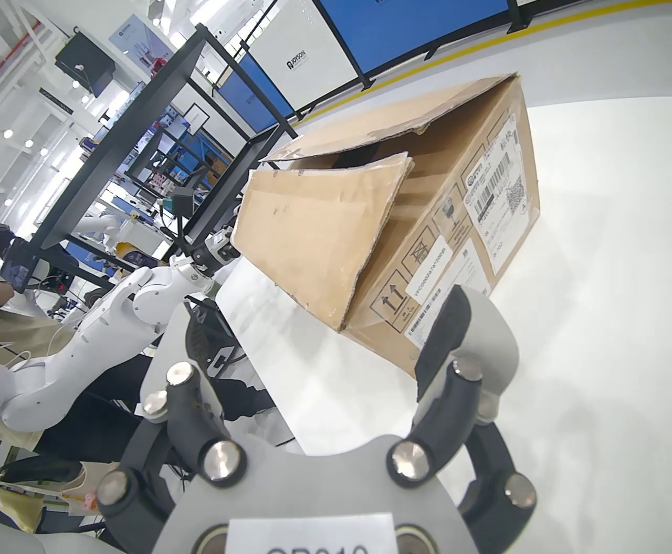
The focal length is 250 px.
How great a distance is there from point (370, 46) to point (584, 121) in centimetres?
294.8

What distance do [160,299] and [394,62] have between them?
3047 mm

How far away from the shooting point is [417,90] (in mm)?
1996

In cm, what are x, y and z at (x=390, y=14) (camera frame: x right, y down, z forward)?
(53.7, -228.3, 199.2)

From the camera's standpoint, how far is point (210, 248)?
1.474 ft

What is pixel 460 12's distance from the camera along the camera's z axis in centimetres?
172.3

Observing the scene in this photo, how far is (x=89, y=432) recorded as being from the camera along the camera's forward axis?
65.4 cm

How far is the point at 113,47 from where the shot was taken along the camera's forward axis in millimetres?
2644

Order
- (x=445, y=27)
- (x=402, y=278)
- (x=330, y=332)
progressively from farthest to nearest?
(x=445, y=27) → (x=330, y=332) → (x=402, y=278)

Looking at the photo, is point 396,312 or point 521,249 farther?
point 521,249

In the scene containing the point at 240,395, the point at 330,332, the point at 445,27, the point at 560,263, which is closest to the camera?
the point at 560,263

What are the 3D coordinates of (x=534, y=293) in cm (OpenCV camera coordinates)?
(20.6, 1.5, 24.6)

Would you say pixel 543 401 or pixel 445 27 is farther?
pixel 445 27

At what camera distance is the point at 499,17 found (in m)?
1.611

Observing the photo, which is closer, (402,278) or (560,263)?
(402,278)

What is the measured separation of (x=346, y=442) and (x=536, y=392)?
0.664ft

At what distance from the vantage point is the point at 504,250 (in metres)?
0.257

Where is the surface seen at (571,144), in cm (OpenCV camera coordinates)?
(30.5, -17.0, 29.0)

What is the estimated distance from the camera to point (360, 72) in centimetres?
262.6

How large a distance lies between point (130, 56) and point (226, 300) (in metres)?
4.058

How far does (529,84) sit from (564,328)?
1796 mm

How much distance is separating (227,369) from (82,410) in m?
0.931

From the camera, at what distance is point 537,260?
0.844 feet
